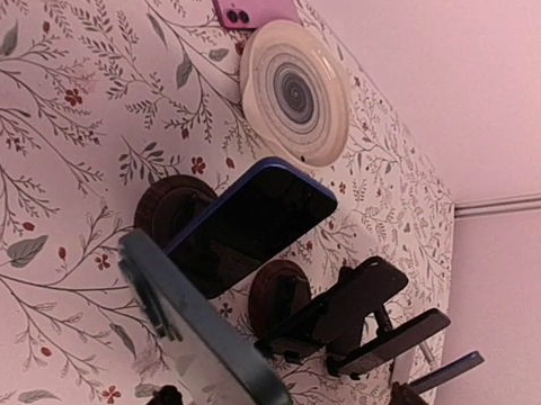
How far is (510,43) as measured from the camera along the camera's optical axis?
47.0 centimetres

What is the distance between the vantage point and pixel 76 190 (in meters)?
0.259

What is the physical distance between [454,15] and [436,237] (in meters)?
0.478

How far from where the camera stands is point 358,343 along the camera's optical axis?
482 mm

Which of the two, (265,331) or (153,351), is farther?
(265,331)

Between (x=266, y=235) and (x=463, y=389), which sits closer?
(x=266, y=235)

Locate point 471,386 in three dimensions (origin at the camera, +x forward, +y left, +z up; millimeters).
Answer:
(716, -452, -416)

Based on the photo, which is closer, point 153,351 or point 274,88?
point 153,351

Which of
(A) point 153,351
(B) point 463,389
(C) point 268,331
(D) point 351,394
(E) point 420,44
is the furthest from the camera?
(B) point 463,389

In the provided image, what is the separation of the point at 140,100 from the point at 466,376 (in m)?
0.853

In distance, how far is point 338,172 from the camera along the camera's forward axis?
51.3 cm

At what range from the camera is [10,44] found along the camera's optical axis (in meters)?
0.224

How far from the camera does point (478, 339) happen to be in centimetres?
76.2

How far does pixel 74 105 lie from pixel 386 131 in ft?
1.706

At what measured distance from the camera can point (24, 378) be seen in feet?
0.682

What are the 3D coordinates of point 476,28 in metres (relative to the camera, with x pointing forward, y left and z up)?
(0.471, -0.300, 0.259)

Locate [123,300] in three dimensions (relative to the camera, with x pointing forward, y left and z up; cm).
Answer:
(27.6, 11.4, -7.5)

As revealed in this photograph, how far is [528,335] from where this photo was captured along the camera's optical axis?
0.683m

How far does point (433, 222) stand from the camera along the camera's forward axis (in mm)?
768

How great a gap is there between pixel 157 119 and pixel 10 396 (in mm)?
248

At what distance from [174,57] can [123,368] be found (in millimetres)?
274

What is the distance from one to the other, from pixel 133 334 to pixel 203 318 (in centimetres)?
23.3

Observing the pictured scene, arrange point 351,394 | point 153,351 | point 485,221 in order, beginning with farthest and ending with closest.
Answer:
point 485,221 → point 351,394 → point 153,351
